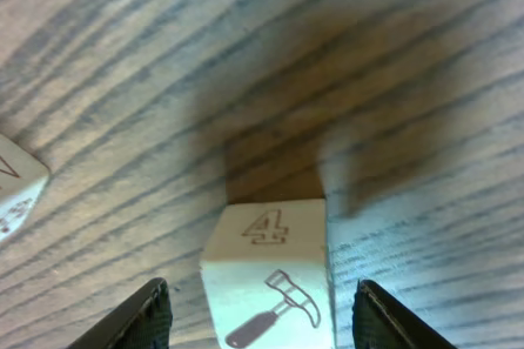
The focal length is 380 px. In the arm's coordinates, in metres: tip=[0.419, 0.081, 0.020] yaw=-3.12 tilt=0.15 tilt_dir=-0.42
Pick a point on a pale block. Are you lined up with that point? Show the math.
Pale block: at (264, 260)
Going straight down, the gripper lands at: (259, 300)
Error right in the image ≈ 0.001 m
Error up in the image ≈ 0.015 m
Image right, in the arm's axes = (cos(yaw), sin(yaw)) = (cos(-3.12), sin(-3.12)) = (-1.000, -0.022)
Image up, in the arm's axes = (-sin(yaw), cos(yaw)) = (0.022, -1.000)
Move = error right · image right + error up · image up = 0.001 · (-1.000, -0.022) + 0.015 · (0.022, -1.000) = (-0.001, -0.015) m
Target = tip + move = (0.419, 0.081) + (-0.001, -0.015) = (0.418, 0.066) m
Length of the move = √((-0.001)² + (-0.015)²) = 0.015 m
Lined up (within 0.02 m)? 0.015 < 0.02, so yes
